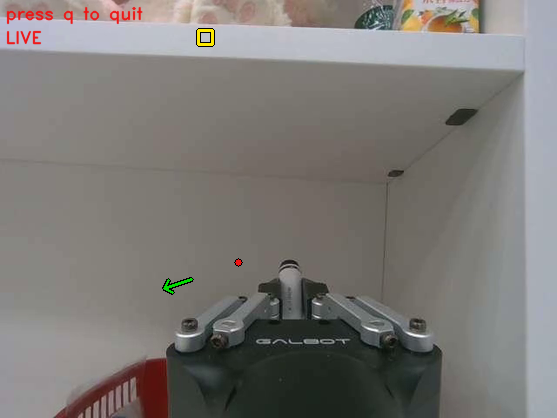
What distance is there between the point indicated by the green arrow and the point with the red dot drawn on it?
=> 8.8cm
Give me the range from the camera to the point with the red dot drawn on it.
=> 38.4cm
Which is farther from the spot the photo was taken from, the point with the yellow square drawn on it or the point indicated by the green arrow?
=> the point indicated by the green arrow
